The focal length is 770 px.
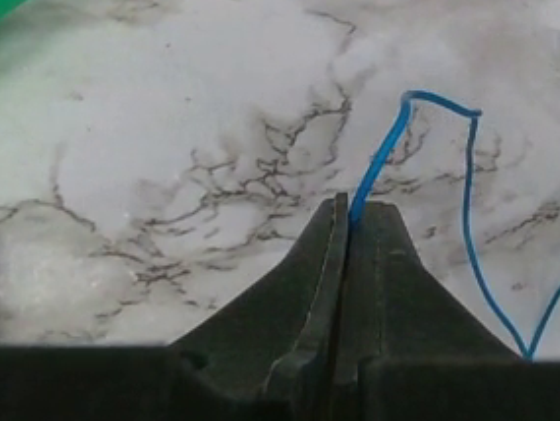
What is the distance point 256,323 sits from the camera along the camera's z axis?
0.089 meters

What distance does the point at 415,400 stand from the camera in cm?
3.3

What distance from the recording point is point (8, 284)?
0.766ft

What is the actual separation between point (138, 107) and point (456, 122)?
0.106 m

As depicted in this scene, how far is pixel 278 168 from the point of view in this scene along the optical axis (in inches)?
9.85

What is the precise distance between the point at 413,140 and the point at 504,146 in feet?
0.109

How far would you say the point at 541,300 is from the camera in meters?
0.254

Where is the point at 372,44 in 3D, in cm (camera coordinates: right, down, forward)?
(3.2, -5.8, 26.2)

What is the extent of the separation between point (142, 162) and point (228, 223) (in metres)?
0.032

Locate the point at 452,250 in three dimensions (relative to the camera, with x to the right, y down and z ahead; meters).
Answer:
(0.057, 0.013, 0.253)

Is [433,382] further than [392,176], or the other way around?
[392,176]

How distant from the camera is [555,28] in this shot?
274 mm

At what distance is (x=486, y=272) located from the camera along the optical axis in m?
0.253

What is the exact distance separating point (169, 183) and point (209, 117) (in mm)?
25

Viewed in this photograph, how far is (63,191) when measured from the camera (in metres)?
0.240

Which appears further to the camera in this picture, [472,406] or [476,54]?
[476,54]

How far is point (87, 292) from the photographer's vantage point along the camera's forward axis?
0.774 ft

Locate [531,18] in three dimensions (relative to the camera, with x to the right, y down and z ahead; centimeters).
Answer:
(9.4, -7.1, 27.3)

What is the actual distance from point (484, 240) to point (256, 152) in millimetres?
81
